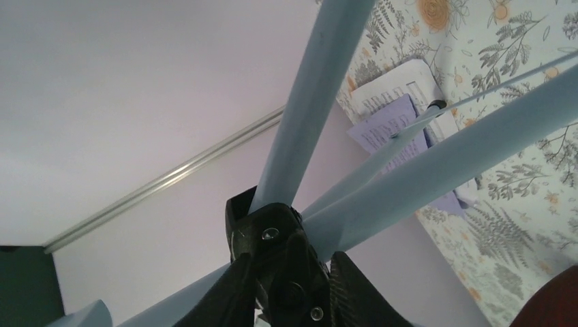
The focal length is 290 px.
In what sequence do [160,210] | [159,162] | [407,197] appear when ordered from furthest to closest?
[160,210]
[159,162]
[407,197]

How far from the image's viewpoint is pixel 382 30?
40.2cm

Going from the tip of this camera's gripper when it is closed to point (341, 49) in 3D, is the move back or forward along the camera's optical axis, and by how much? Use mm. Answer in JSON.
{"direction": "back", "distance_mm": 18}

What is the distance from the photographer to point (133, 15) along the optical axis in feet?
1.374

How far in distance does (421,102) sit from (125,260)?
84.9 cm

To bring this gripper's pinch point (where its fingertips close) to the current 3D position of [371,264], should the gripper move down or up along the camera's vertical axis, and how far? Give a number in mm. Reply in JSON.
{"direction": "down", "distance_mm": 211}

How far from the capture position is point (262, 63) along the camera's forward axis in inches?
25.47

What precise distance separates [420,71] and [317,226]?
33.4 centimetres

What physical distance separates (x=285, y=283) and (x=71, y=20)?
18.65 inches

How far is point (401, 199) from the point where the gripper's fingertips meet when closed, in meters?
0.048

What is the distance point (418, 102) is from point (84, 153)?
0.647 metres

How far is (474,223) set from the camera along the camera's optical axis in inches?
17.62

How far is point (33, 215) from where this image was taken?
2.303 feet

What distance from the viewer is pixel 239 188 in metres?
0.830

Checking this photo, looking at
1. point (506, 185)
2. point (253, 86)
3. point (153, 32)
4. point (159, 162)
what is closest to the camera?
point (506, 185)

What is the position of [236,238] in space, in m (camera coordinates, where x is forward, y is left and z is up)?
(0.098, 0.018, -0.024)

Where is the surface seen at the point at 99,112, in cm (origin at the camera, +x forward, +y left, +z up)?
(53.9, 35.4, 9.9)

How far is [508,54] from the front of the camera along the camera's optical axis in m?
0.243

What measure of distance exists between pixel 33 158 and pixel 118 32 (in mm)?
323

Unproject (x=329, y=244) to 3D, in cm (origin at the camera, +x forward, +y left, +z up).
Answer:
(10.7, -1.4, -2.9)

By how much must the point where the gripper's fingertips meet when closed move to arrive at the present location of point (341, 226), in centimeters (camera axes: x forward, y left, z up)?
(1.3, -1.7, 1.2)

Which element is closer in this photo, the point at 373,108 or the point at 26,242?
the point at 373,108

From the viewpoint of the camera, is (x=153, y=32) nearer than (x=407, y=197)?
No

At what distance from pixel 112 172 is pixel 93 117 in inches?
8.31

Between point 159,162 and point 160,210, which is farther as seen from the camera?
point 160,210

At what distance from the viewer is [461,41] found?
11.08 inches

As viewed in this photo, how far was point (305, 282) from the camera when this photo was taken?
0.287 feet
